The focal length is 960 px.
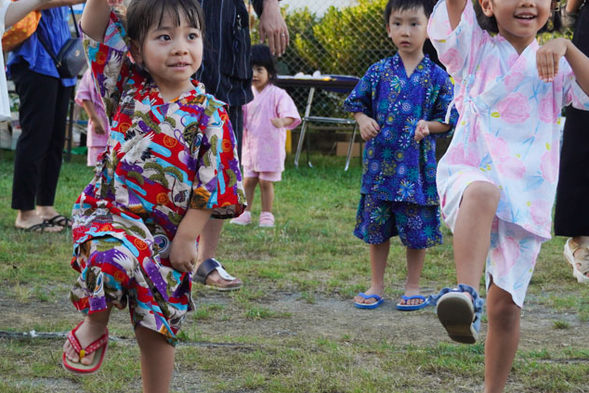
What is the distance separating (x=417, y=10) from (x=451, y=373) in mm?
1851

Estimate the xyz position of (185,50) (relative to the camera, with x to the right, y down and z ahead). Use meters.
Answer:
(-0.27, -0.36, 2.39)

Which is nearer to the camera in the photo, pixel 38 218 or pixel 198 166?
pixel 198 166

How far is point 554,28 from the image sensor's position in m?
2.90

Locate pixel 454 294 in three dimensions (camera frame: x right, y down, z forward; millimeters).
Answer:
(375, 230, 2236)

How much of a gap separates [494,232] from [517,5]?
0.61 metres

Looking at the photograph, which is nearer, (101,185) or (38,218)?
(101,185)

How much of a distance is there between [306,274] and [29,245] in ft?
5.29

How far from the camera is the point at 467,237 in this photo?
2359 millimetres

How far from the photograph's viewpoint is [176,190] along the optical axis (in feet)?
7.70

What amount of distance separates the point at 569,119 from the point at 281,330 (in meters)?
1.86

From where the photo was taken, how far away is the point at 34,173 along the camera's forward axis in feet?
19.2

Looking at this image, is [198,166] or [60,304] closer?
[198,166]

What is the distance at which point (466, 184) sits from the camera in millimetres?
2438

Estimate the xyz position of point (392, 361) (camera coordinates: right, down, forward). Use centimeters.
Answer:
(33, 55, 319)

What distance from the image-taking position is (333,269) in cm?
513

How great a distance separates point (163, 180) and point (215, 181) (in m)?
0.12

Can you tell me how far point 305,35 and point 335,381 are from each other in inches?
451

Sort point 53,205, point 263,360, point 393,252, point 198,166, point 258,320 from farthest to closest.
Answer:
point 53,205 > point 393,252 > point 258,320 > point 263,360 > point 198,166

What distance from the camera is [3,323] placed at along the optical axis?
375 centimetres

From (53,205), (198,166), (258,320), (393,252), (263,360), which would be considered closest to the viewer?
(198,166)

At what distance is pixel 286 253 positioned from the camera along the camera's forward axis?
5619mm

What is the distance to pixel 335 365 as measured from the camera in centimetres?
309
